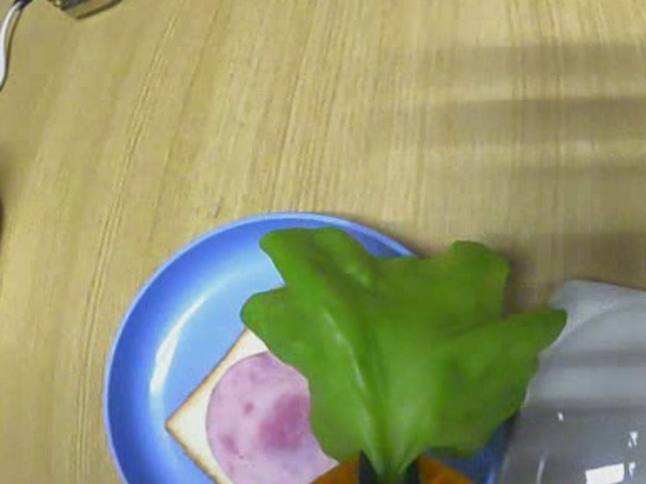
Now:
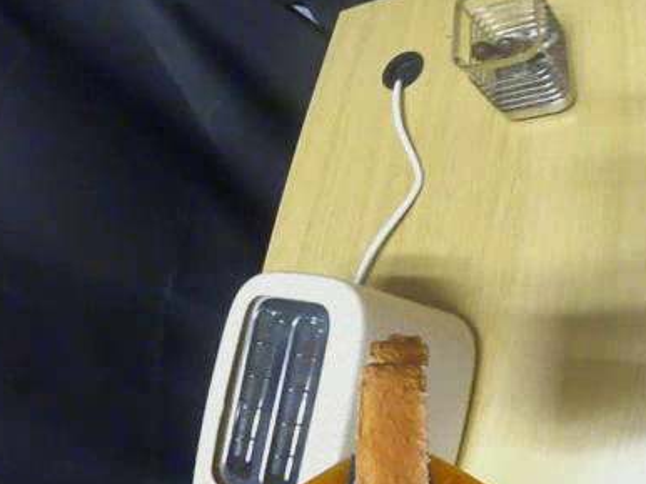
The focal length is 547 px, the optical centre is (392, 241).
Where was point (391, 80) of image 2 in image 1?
[19, 0]
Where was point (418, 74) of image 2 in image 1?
out of view
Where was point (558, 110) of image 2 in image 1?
[108, 4]
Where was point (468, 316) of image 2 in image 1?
out of view
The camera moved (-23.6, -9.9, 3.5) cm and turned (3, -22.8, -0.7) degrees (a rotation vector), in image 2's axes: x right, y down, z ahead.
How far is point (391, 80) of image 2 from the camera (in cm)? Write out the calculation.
Same point in image 1: (19, 0)
Lens distortion: too large to triangulate
Depth ≈ 64.4 cm
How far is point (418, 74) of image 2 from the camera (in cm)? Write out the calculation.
Same point in image 1: out of view, so can't triangulate
Depth ≈ 62.2 cm
